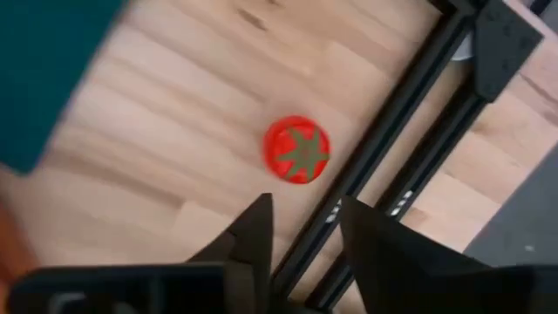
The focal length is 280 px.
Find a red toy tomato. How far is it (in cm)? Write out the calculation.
Position in the image: (295, 142)
Edge pixels: (266, 134), (325, 163)
Size in the image = sqrt((325 - 266)**2 + (163 - 134)**2) = 66 px
Real size ~ 5.3 cm
Distance = focal length * real size / size in the image = 280 * 5.3 / 66 = 22.5 cm
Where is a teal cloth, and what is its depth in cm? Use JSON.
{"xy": [53, 30], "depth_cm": 20.3}
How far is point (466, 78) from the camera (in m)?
0.245
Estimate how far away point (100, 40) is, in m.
0.208
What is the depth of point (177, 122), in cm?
23.8
